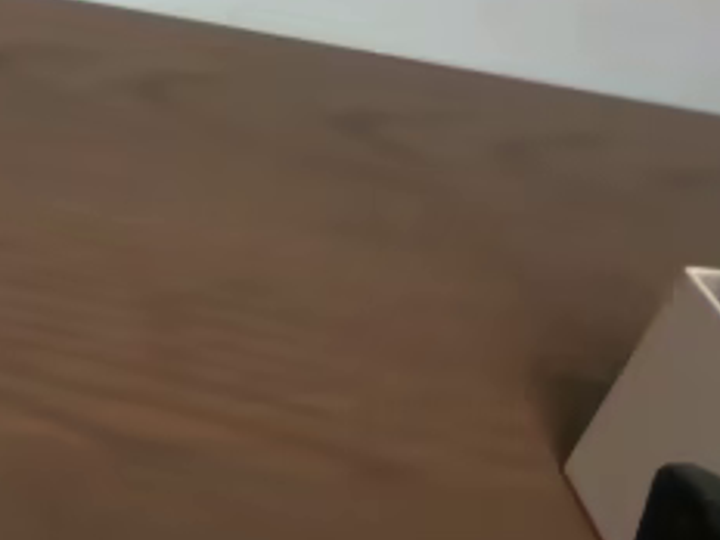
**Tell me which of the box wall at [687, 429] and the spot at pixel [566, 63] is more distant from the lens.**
the spot at pixel [566, 63]

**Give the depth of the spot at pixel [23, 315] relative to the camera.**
roughly 35.3 cm

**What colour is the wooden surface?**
Brown

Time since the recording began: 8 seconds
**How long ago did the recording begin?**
8 seconds

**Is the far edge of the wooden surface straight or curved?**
Straight

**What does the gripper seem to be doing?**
Moving near an open box

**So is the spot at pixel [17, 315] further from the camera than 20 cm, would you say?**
yes

